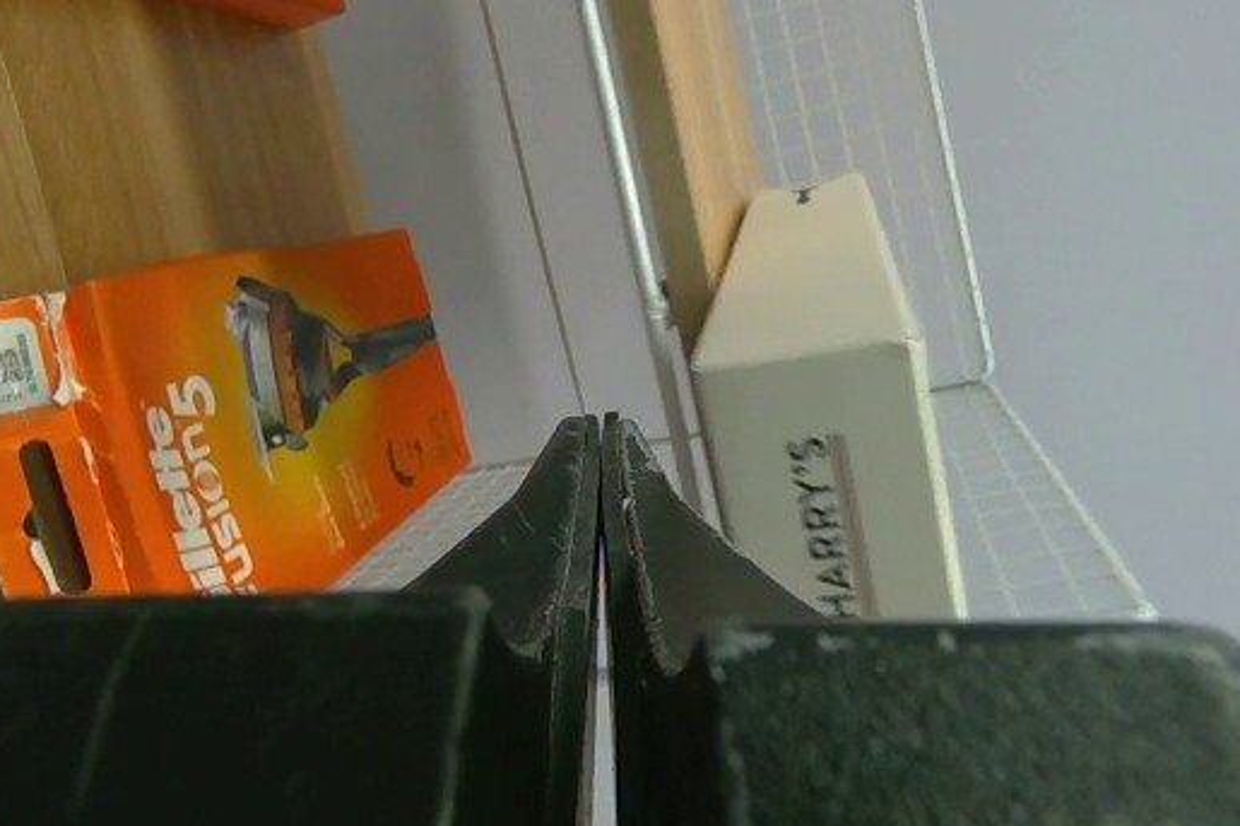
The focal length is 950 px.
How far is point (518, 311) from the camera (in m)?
0.467
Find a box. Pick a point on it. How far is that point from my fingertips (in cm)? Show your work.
Where the fingertips would meet: at (600, 437), depth ≈ 14.9 cm
Box: at (812, 355), depth ≈ 13.8 cm
Forward = object depth - fingertip depth = 13.8 - 14.9 = -1.1 cm
Right of the fingertips ≈ 3.1 cm
Down from the fingertips ≈ -1.3 cm
Total distance = √(forward² + right² + down²) = √((-1.1)² + 3.1² + (-1.3)²) = 3.5 cm
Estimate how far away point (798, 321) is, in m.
0.153
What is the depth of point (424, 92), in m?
0.450
